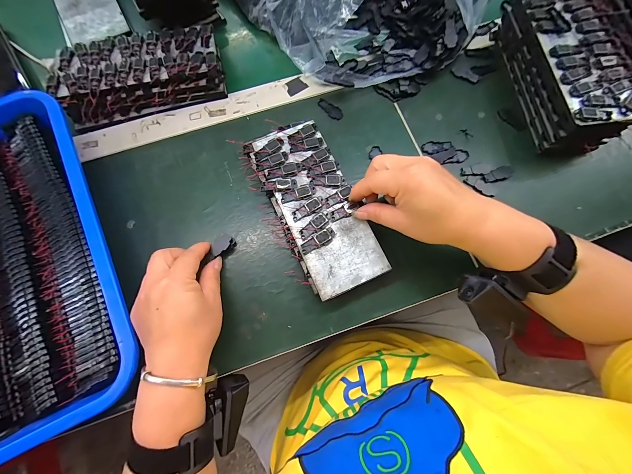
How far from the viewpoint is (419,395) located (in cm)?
23.8

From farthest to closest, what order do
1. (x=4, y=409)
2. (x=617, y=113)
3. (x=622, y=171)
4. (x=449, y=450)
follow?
(x=622, y=171)
(x=617, y=113)
(x=4, y=409)
(x=449, y=450)

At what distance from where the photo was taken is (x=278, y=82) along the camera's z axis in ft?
1.209

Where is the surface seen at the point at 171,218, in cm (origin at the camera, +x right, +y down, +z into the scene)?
(-17.3, -2.3, 31.9)

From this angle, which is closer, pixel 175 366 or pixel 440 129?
pixel 175 366

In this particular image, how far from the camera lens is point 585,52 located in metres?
0.306

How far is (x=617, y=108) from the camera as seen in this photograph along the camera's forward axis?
28.8cm

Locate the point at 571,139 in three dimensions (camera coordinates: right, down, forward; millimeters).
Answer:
(289, -111, 301)

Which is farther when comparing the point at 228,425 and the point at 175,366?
the point at 228,425

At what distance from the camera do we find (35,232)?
0.946 feet

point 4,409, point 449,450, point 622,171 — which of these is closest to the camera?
point 449,450

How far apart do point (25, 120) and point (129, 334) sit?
28.9cm

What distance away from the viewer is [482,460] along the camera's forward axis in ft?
0.599

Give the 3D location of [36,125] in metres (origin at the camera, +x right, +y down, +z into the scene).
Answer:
(-0.325, -0.129, 0.309)

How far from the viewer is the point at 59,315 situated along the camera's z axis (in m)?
0.267

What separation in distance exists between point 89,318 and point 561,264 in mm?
427

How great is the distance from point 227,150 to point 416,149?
9.55 inches

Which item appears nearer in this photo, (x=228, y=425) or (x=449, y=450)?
(x=449, y=450)

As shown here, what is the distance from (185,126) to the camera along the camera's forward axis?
349mm

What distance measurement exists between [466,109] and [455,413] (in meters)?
0.357

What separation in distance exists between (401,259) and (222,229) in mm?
209

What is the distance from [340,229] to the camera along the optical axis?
28.5 centimetres

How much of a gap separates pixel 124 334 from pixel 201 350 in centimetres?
7.3
